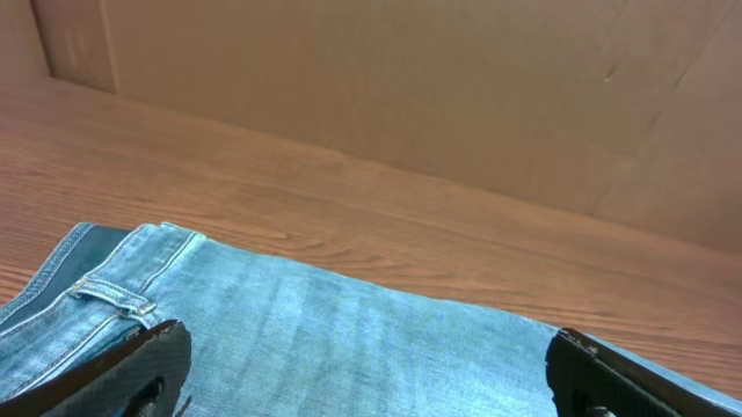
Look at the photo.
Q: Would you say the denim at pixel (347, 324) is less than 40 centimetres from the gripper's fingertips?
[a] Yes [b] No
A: a
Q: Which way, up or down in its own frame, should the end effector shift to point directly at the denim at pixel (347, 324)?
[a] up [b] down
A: b
